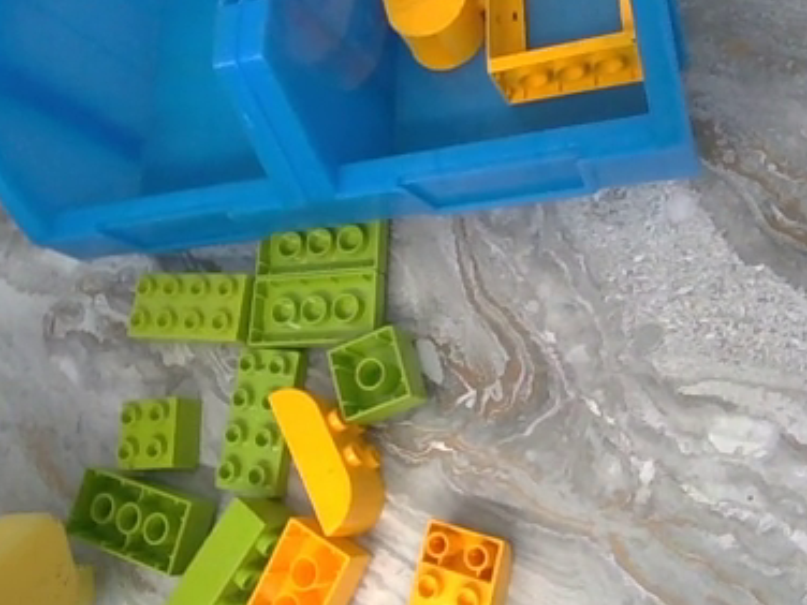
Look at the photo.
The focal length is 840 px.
(1) In the photo, does the orange brick located at x=312, y=571 lie right or left of the blue bin located at x=183, y=76?
Solution: right
(2) Which direction on screen, down or up, brings the blue bin located at x=183, y=76 to the orange brick located at x=312, y=571?
Solution: down
